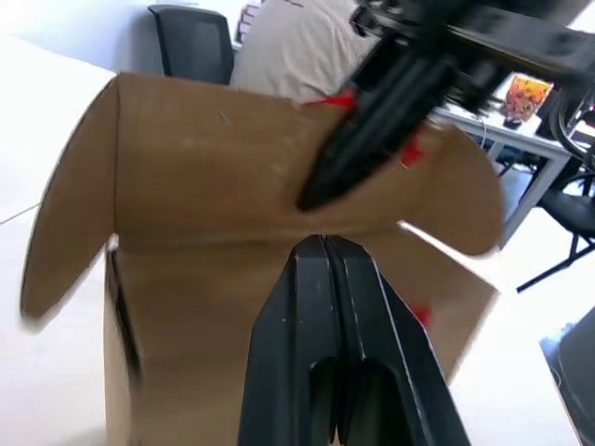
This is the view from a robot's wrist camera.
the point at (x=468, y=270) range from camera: 0.181 metres
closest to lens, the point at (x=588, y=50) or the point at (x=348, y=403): The point at (x=348, y=403)
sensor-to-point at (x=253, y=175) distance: 0.146 metres
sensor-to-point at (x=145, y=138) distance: 0.123 metres
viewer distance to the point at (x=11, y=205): 0.300 metres
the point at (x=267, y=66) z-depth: 0.888 metres
